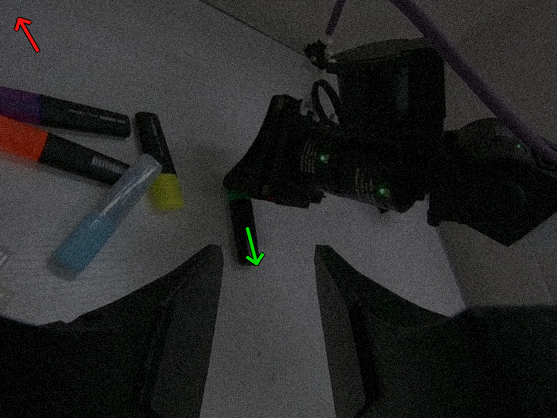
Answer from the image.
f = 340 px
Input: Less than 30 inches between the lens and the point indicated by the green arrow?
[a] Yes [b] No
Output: a
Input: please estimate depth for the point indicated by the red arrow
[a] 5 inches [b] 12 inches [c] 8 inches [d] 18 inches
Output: b
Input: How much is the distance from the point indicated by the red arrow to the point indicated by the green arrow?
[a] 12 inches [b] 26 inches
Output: a
